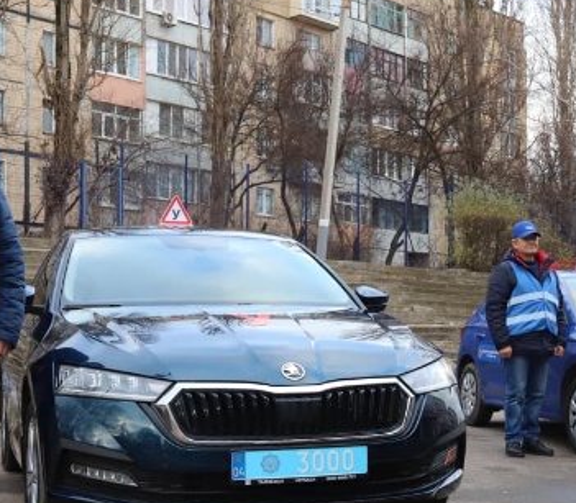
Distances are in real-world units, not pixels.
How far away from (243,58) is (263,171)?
202 inches

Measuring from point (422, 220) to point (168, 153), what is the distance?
32.2 ft

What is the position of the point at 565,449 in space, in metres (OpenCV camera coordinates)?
(2.26, 1.62, 9.66)

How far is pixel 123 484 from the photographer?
15.6 feet

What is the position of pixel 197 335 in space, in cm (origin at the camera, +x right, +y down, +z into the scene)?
(-39, 36, 516)

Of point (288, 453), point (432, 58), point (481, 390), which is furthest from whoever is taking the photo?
point (432, 58)

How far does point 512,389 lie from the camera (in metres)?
9.17

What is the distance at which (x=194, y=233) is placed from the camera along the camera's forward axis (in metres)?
6.77

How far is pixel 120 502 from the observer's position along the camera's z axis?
4.81m

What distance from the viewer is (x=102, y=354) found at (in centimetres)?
500

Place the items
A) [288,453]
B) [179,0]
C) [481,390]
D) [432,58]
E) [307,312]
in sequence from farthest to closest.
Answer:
[179,0] → [432,58] → [481,390] → [307,312] → [288,453]

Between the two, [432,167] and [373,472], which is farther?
[432,167]

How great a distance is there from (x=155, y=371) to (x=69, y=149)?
2211cm

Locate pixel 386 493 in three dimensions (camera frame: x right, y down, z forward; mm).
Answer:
(418, 1032, 5020)

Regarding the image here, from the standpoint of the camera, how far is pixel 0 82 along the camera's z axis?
40210 mm

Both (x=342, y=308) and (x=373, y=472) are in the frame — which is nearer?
(x=373, y=472)

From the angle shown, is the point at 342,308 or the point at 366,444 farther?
the point at 342,308

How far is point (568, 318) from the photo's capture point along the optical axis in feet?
31.7

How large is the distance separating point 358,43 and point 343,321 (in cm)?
4459

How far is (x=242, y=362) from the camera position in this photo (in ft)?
16.0

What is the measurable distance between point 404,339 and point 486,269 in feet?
75.3

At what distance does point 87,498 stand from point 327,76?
3604 cm

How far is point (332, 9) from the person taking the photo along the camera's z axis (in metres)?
55.3
